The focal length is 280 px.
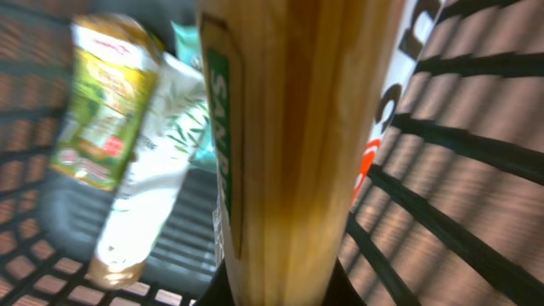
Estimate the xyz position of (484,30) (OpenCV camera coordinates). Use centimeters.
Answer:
(21.9, -12.8, 28.2)

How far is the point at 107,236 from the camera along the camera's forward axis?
0.237 meters

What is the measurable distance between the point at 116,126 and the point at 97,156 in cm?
3.0

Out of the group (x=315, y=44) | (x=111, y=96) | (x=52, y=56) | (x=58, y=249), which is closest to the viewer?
(x=315, y=44)

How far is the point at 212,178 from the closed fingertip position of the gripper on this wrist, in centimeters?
19.5

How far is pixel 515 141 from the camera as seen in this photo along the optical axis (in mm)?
315

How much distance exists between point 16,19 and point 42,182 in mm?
140

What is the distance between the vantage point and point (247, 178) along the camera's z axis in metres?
0.057

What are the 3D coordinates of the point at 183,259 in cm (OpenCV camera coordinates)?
(-9.9, 11.7, 30.3)

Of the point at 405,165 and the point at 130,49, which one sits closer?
the point at 130,49

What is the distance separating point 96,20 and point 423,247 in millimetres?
417

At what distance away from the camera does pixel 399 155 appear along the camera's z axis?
314 millimetres

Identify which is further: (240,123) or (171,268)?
(171,268)

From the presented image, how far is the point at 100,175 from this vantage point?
0.753ft

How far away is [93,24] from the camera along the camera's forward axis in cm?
20.3

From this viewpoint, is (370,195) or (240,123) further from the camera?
(370,195)

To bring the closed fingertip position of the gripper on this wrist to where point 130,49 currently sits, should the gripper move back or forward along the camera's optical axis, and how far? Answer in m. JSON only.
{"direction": "forward", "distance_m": 0.113}

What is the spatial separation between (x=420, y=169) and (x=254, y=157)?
0.319 m

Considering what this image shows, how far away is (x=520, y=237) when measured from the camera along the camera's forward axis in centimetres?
35.1

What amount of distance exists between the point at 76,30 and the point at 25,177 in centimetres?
12.2

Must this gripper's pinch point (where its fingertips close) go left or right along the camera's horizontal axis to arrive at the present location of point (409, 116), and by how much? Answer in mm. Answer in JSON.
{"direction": "right", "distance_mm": 151}

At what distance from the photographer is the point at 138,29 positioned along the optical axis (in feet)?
0.698

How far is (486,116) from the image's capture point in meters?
0.306

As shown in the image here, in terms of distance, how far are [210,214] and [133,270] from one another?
0.086 metres

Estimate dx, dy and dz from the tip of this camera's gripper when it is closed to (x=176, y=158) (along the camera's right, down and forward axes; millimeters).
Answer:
(-78, -30, 130)

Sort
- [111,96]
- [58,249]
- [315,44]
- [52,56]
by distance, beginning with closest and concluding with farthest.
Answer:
[315,44]
[52,56]
[111,96]
[58,249]

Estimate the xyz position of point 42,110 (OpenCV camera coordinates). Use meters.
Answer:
(-0.172, -0.033, 0.204)
